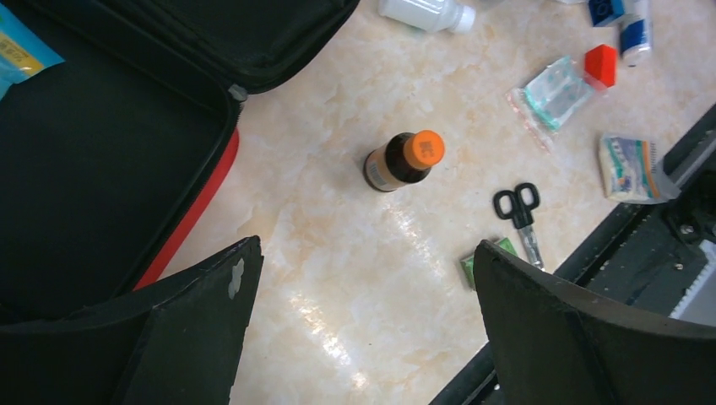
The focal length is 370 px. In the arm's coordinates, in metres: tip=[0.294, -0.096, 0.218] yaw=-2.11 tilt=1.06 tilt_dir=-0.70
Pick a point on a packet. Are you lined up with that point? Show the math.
Packet: pixel (28, 56)
Where the gripper would land if lowered straight down: (305, 257)
Error right in the image ≈ -0.217 m
Error up in the image ≈ 0.147 m
Image right, in the arm's axes = (cos(yaw), sin(yaw)) = (cos(-2.11), sin(-2.11)) = (-0.513, -0.858)
Image up, in the arm's axes = (-sin(yaw), cos(yaw)) = (0.858, -0.513)
Move = error right × image right + error up × image up = -0.217 × (-0.513, -0.858) + 0.147 × (0.858, -0.513) = (0.237, 0.111) m
New position = tip + move = (0.294, -0.096) + (0.237, 0.111) = (0.531, 0.015) m
Length of the move = √(0.237² + 0.111²) = 0.262 m
Lined up (within 0.02 m)? 0.262 ≥ 0.02, so no
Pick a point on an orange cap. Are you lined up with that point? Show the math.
Orange cap: pixel (424, 149)
Where the gripper would land if lowered straight down: (305, 257)
Error right in the image ≈ 0.077 m
Error up in the image ≈ 0.081 m
Image right, in the arm's axes = (cos(yaw), sin(yaw)) = (cos(-2.11), sin(-2.11)) = (-0.513, -0.858)
Image up, in the arm's axes = (-sin(yaw), cos(yaw)) = (0.858, -0.513)
Move = error right × image right + error up × image up = 0.077 × (-0.513, -0.858) + 0.081 × (0.858, -0.513) = (0.030, -0.108) m
New position = tip + move = (0.294, -0.096) + (0.030, -0.108) = (0.324, -0.204) m
Length of the move = √(0.030² + (-0.108)²) = 0.112 m
Lined up (within 0.02 m)? 0.112 ≥ 0.02, so no
